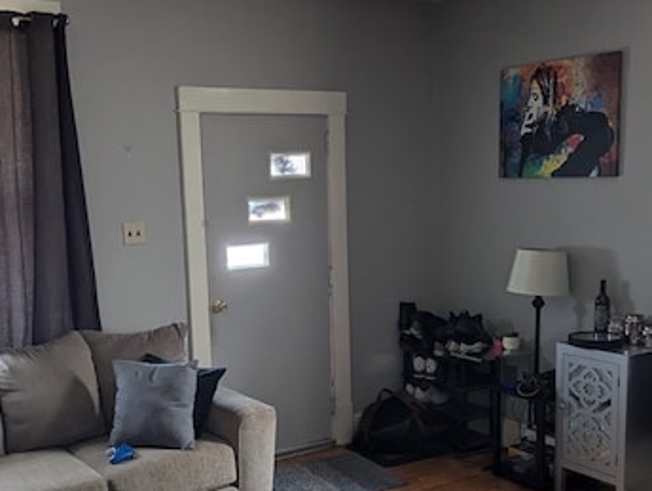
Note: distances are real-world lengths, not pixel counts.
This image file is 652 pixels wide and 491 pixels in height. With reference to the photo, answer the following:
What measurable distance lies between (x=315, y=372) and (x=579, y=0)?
236 cm

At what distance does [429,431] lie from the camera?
4.59 metres

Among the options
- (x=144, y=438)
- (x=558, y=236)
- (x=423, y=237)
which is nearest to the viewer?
(x=144, y=438)

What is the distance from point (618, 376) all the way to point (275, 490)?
171 centimetres

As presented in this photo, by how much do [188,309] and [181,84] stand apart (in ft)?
3.69

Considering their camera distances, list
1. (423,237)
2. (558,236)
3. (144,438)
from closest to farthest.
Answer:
(144,438), (558,236), (423,237)

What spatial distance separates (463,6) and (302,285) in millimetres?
1814

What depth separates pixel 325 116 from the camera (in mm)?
4665

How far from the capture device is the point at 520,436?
14.6ft

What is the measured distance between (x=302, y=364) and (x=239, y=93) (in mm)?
1507

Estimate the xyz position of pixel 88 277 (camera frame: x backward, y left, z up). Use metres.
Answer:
(-3.86, 1.10, -0.15)

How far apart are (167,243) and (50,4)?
47.7 inches

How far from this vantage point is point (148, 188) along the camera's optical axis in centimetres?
413

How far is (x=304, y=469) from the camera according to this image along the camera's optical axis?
4.37 m

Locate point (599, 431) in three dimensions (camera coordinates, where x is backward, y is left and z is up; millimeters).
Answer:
(-3720, -1227, -833)

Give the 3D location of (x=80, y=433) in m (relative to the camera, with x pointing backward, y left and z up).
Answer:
(-3.57, 1.06, -0.81)

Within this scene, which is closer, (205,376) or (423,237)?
(205,376)

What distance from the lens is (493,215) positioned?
4681mm

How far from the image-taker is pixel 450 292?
504cm

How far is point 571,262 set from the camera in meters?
4.20

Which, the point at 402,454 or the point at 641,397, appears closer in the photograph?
the point at 641,397

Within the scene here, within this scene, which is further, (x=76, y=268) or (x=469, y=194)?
(x=469, y=194)

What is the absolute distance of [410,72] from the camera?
498cm
